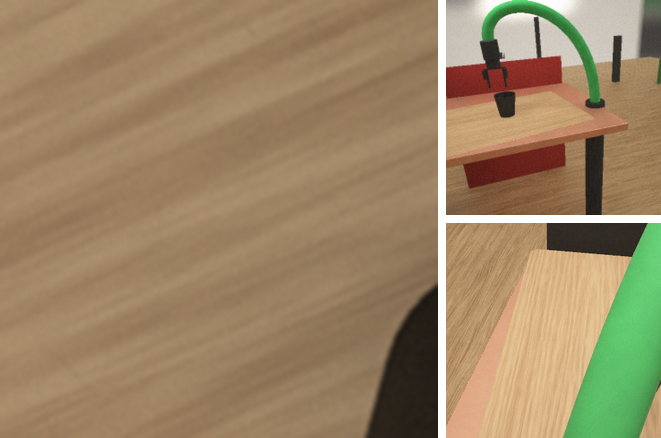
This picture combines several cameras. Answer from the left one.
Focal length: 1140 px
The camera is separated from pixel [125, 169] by 9.3 in.
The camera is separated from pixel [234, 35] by 8.9 in.
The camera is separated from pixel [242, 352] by 9.7 in.
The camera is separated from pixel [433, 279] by 9.3 in.
